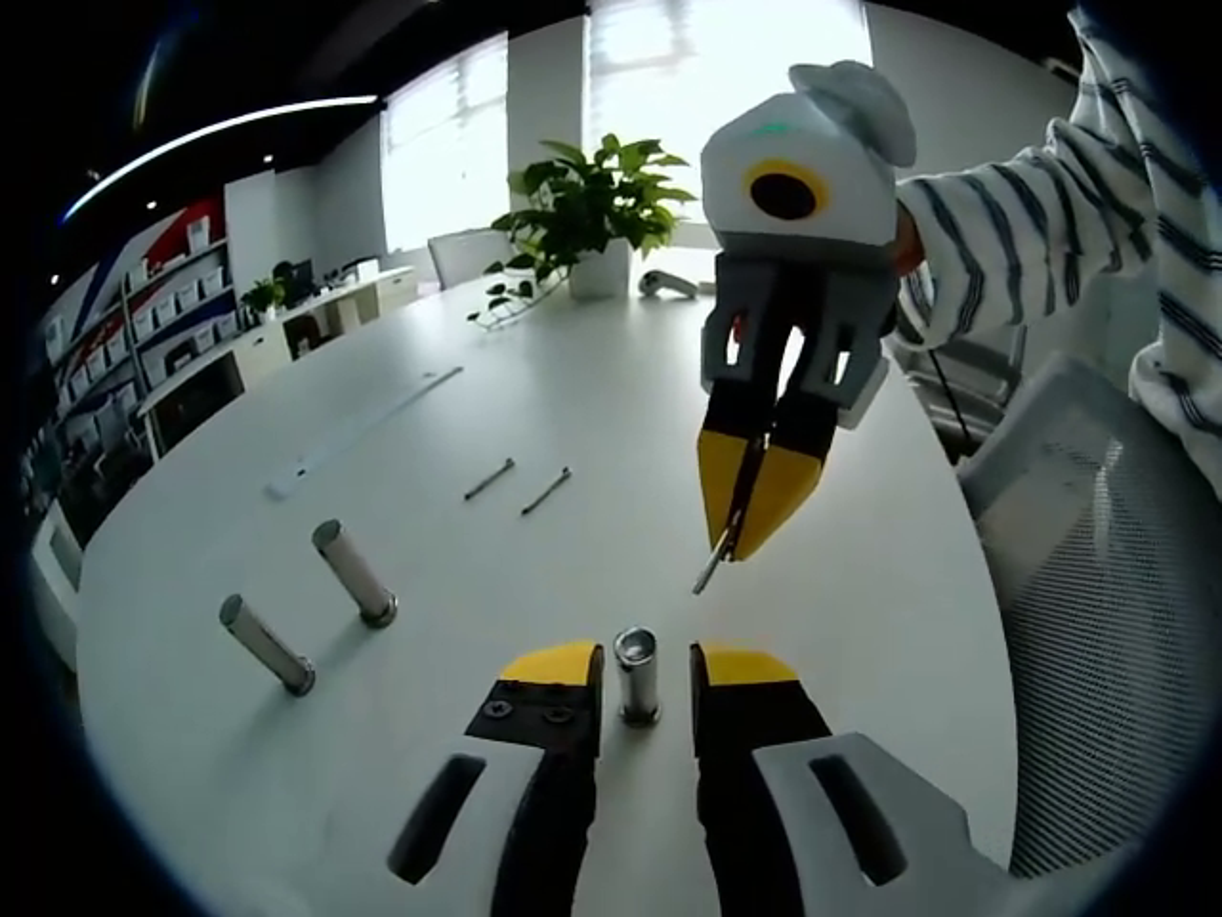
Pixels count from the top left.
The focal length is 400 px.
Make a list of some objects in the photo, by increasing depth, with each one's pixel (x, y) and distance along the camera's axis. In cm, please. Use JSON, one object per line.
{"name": "metal cylinder", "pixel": [634, 648], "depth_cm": 11.4}
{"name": "metal cylinder", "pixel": [377, 604], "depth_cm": 17.8}
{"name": "white ruler", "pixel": [358, 423], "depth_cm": 37.9}
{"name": "green potted plant", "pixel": [583, 220], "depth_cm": 64.1}
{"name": "gray mesh chair", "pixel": [461, 256], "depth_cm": 136.0}

